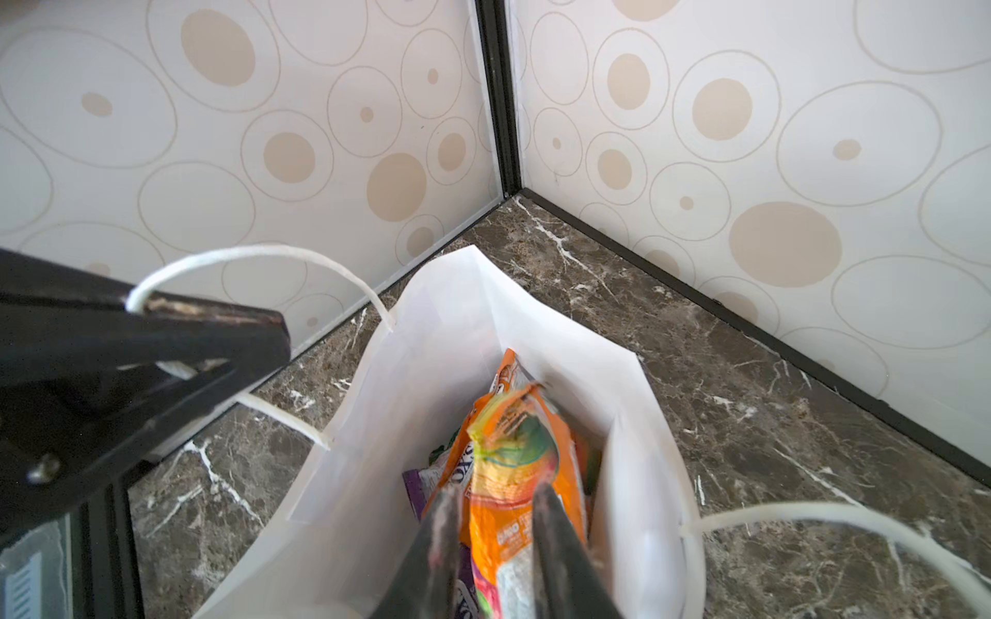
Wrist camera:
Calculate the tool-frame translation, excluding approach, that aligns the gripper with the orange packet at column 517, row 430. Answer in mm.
right by 13mm, down by 66mm

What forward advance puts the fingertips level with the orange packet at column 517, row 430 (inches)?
3.6in

